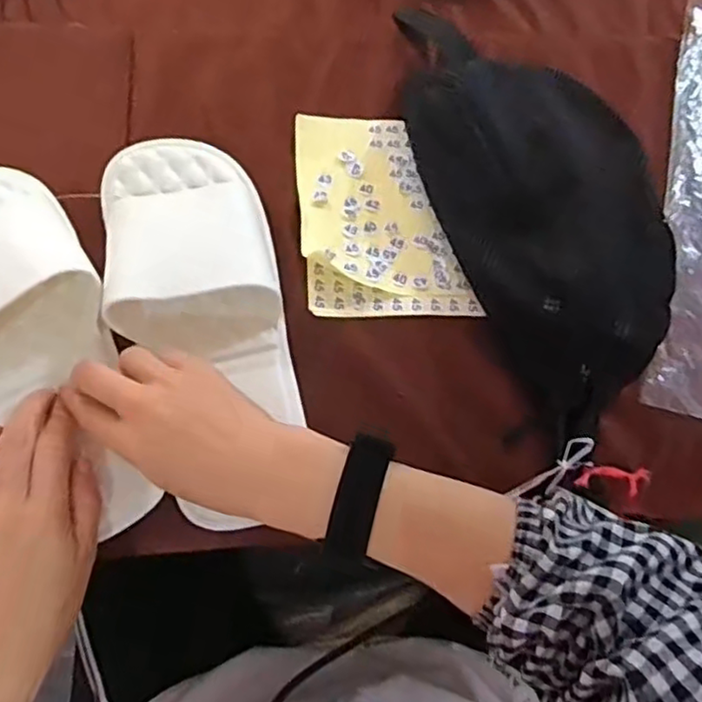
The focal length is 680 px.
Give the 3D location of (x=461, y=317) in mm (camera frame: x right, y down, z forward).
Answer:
(81, -24, 495)

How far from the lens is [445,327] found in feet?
1.62

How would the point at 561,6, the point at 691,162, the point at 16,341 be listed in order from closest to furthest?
1. the point at 16,341
2. the point at 691,162
3. the point at 561,6

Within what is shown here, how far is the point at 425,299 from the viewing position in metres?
0.49

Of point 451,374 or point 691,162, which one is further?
point 691,162

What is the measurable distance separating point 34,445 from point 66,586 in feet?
0.27

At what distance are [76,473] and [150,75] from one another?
32.9 cm

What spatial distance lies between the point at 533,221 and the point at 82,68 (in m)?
0.38

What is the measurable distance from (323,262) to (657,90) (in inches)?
13.36

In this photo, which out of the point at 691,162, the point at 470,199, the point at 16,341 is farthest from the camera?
the point at 691,162

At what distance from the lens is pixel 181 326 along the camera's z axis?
47.0 centimetres

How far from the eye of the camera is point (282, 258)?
1.602 feet

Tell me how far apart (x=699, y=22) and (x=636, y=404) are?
13.93 inches

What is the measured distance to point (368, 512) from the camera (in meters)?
0.34

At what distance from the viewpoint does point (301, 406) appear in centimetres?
45.1

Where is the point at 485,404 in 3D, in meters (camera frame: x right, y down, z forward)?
(0.094, 0.038, 0.477)

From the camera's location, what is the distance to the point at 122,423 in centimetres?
37.8

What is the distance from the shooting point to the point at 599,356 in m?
0.45

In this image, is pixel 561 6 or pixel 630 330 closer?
pixel 630 330

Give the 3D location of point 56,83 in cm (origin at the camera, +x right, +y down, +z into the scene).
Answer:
(-23.5, -21.4, 54.2)

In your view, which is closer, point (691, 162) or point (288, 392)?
point (288, 392)

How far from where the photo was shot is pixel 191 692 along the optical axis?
0.54 meters

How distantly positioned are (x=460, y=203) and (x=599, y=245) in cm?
10.4
